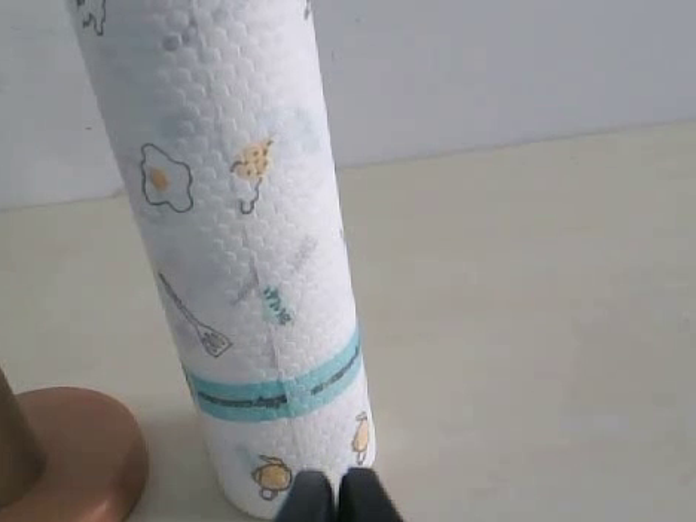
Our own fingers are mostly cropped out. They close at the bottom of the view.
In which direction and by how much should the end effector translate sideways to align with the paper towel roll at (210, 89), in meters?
Left: 0.040m.
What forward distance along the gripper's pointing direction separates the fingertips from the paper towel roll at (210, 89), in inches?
5.8in.
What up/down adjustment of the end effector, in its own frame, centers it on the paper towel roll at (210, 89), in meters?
Up: 0.060m.
